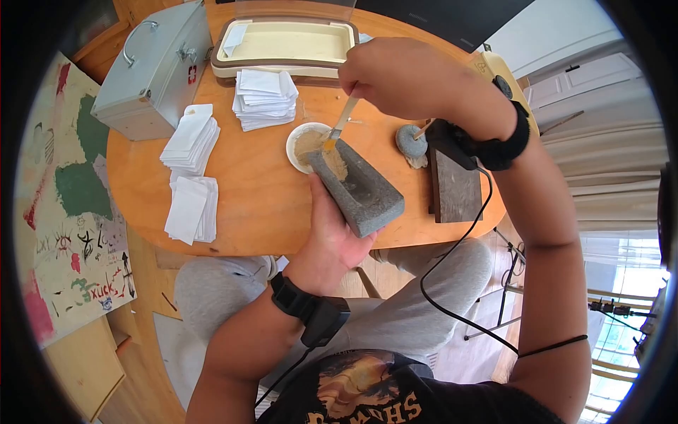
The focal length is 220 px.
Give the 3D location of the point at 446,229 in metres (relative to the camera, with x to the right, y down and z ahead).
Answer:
(0.235, 0.027, 0.465)

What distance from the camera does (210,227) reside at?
29.6 cm

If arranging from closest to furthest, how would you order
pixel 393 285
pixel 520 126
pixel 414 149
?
pixel 520 126, pixel 414 149, pixel 393 285

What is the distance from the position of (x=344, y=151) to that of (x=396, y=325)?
393mm

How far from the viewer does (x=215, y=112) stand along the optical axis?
12.77 inches

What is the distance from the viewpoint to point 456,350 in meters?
1.369

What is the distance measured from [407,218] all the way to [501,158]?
0.287 metres

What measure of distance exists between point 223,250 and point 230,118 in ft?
0.792

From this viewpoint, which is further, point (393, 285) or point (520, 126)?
point (393, 285)

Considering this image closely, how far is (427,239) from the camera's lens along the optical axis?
445 millimetres

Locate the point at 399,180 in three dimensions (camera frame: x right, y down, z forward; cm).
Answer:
(11.1, -7.7, 42.9)

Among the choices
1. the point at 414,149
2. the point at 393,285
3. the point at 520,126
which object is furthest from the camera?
the point at 393,285

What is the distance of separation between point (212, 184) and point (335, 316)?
0.261 metres

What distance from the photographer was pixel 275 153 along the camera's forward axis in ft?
1.158

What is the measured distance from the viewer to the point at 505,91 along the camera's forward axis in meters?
0.315

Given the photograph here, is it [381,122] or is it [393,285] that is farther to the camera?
[393,285]

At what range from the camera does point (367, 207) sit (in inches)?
8.87

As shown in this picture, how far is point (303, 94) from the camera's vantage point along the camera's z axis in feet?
1.222

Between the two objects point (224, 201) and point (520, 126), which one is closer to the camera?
point (520, 126)

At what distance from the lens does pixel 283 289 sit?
235 mm

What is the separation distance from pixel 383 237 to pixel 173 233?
375mm

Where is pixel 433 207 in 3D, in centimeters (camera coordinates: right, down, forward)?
(18.9, -2.4, 43.7)

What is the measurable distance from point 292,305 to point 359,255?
0.105 m
